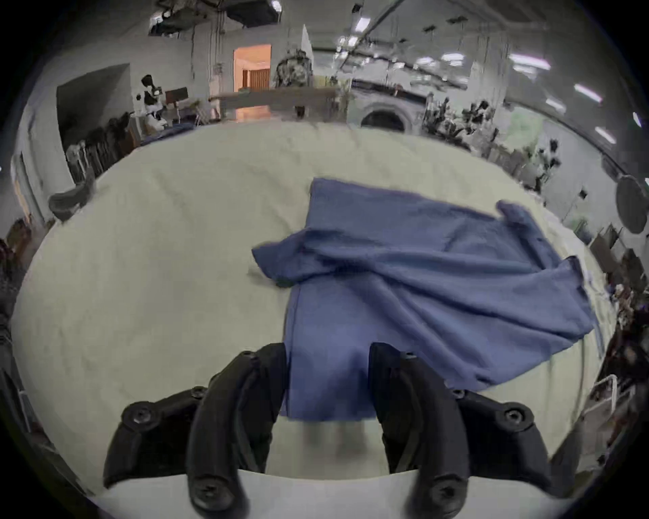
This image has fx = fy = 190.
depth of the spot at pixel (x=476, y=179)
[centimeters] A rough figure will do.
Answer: 42
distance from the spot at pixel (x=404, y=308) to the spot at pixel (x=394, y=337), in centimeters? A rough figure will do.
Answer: 3
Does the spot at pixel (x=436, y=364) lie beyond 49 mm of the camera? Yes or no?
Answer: Yes.
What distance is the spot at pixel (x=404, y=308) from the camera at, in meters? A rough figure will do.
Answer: 0.15
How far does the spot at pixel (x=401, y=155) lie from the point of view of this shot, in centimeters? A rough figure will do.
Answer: 42
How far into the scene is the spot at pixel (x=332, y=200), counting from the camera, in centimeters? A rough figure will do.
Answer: 23
